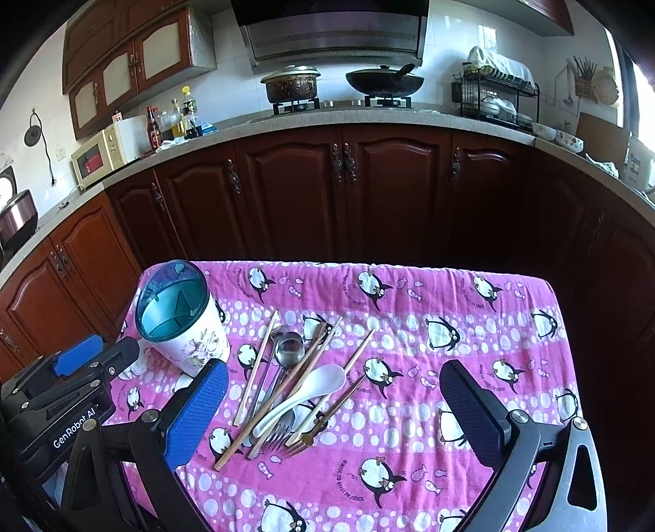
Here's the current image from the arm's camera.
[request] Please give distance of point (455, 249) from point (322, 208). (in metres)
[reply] It comes to 0.606 metres.
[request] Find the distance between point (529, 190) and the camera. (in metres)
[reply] That's 0.726 metres.
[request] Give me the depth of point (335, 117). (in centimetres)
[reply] Somewhere near 68.7 centimetres.
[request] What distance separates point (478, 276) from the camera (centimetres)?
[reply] 36.4 centimetres or so.
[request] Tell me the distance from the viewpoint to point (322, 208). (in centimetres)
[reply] About 93.9 centimetres.
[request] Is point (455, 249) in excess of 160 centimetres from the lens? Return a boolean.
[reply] false
